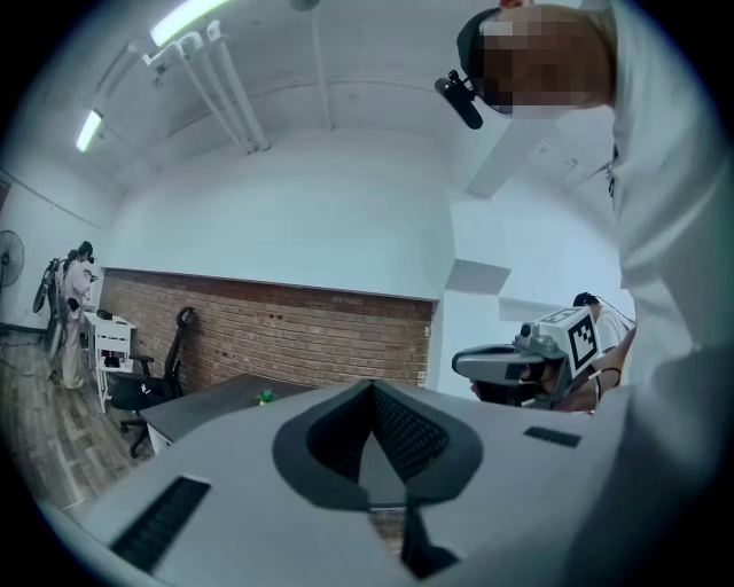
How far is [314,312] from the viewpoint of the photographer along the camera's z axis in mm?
1160

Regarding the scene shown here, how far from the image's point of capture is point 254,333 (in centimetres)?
112.5

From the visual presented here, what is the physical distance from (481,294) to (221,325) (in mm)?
1913

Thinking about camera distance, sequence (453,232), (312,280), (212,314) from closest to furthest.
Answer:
(453,232) → (312,280) → (212,314)

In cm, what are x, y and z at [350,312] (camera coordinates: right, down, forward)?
(-12.0, 12.4, 116.6)

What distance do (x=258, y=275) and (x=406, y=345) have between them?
111.4 cm

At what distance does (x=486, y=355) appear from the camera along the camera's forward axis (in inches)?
7.40

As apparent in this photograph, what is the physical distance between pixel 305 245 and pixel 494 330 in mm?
1369

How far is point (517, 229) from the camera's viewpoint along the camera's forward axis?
117.9 cm

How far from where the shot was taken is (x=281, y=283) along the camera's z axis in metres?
1.070

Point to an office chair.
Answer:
(155,385)

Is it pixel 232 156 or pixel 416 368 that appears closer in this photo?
pixel 416 368

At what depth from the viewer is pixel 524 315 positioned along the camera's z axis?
1.132 metres

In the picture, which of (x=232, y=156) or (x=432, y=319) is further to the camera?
(x=232, y=156)

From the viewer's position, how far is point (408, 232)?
112.3 cm

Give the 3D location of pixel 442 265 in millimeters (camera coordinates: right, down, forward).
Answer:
(480, -188, 1063)

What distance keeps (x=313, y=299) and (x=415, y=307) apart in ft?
2.340

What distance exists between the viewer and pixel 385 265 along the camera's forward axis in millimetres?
1080
